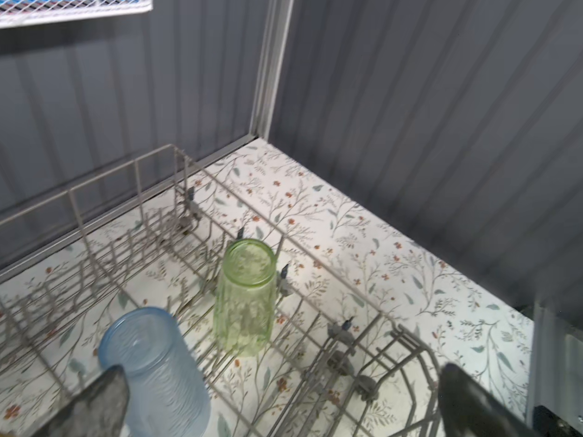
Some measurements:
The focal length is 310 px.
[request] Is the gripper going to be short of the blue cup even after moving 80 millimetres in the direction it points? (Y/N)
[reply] Y.
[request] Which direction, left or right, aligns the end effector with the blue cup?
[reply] Left.
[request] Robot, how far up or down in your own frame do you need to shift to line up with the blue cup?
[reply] Down: 187 millimetres.
